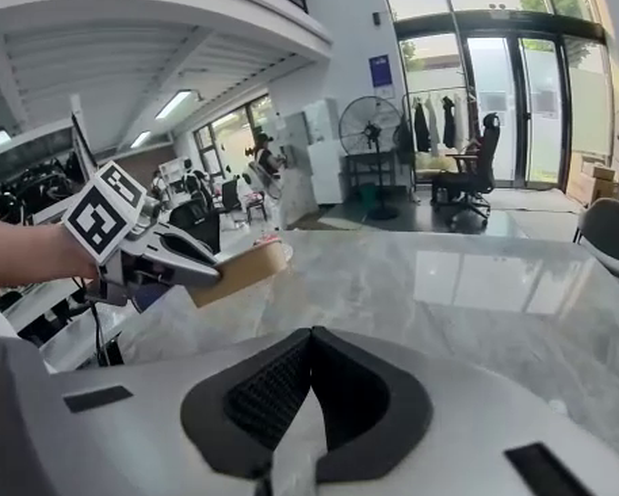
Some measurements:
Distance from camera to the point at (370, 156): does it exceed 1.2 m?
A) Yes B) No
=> A
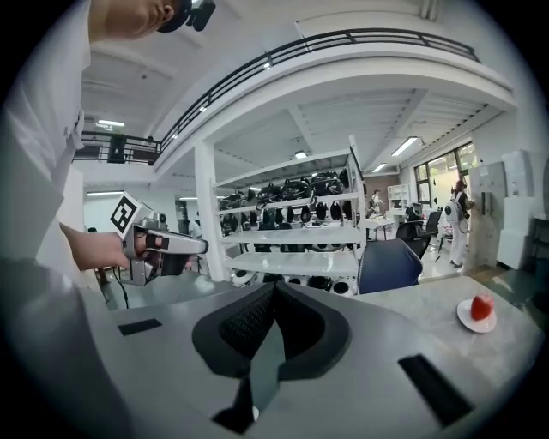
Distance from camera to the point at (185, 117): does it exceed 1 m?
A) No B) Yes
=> B
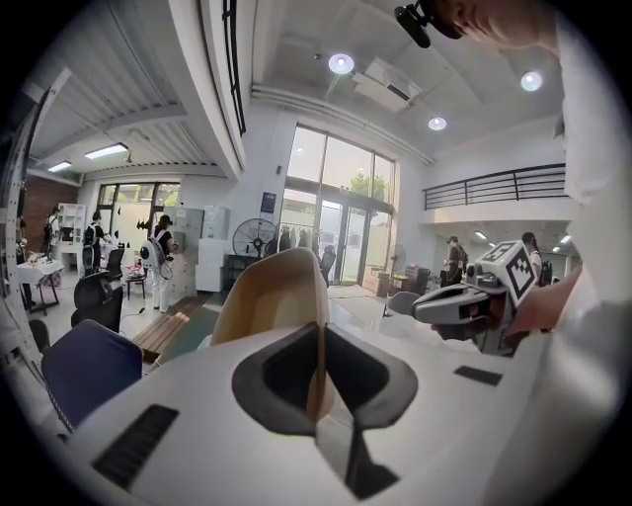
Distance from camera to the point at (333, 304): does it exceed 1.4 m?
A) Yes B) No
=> A
